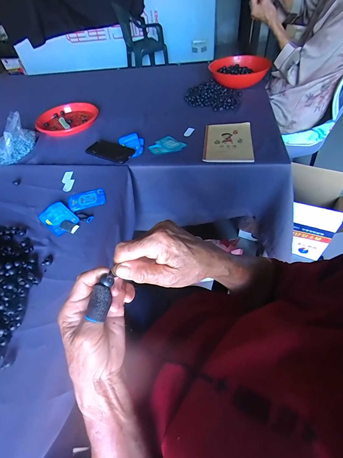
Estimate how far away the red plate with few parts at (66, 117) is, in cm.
91.5
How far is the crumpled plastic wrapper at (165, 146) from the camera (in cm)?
76.3
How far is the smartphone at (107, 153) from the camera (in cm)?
76.3
